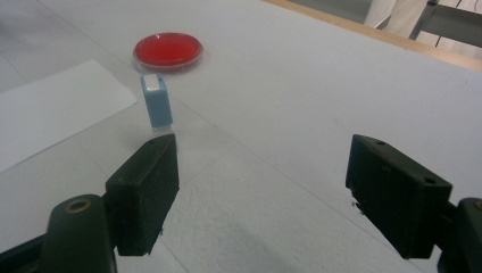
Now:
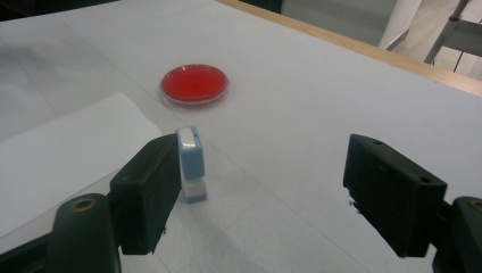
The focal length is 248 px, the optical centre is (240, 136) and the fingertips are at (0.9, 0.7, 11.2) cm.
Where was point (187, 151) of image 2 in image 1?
[151, 94]
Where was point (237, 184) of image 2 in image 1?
[207, 138]
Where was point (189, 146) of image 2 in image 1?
[153, 90]
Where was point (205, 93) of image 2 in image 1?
[178, 58]
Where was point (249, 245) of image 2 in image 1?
[217, 188]
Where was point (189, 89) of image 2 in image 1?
[162, 54]
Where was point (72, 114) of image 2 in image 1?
[42, 79]
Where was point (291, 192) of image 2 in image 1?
[260, 143]
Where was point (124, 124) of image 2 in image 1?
[96, 88]
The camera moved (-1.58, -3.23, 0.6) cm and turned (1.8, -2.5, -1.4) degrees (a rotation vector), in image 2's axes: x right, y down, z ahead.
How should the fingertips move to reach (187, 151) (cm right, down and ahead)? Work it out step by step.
In image 1: (151, 94)
Lens distortion: small
With the camera's turn undone = (151, 94) rotated by (-1.8, 2.5, 1.4) degrees = (164, 101)
Disparity in y = 101 - 151 = -50 px
Pixels from centre = 101 - 136 = -35 px
Depth = (focal length * move down - pixels from centre * move ahead) / disparity = (248 * (-3.23) - (-35) * 0.6) / (-50) = (-801.04 - (-21)) / (-50) = -780.04 / (-50) = 15.6 cm
Right of the camera = (x - centre x) * depth / focal length = (187 - 240) * 15.6 / 248 = -3.3 cm
Down from the camera = (y - centre y) * depth / focal length = (151 - 136) * 15.6 / 248 = 0.9 cm
Offset = (right, down, depth) - fingertips = (-3.3, 0.9, 15.6) - (0.9, 0.7, 11.2) = (-4.2, 0.2, 4.4) cm
Would the fingertips close on that exact spot? no
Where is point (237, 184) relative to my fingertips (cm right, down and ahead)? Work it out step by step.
In image 1: (207, 138)
Lens distortion: small
With the camera's turn undone = (207, 138) rotated by (-1.8, 2.5, 1.4) degrees = (218, 145)
Disparity in y = 145 - 184 = -39 px
Pixels from centre = 145 - 136 = 9 px
Depth = (focal length * move down - pixels from centre * move ahead) / disparity = (248 * (-3.23) - 9 * 0.6) / (-39) = (-801.04 - 5.4) / (-39) = -806.44 / (-39) = 20.7 cm
Right of the camera = (x - centre x) * depth / focal length = (237 - 240) * 20.7 / 248 = -0.3 cm
Down from the camera = (y - centre y) * depth / focal length = (184 - 136) * 20.7 / 248 = 4.0 cm
Offset = (right, down, depth) - fingertips = (-0.3, 4.0, 20.7) - (0.9, 0.7, 11.2) = (-1.2, 3.3, 9.5) cm
Would the fingertips close on that exact spot? no
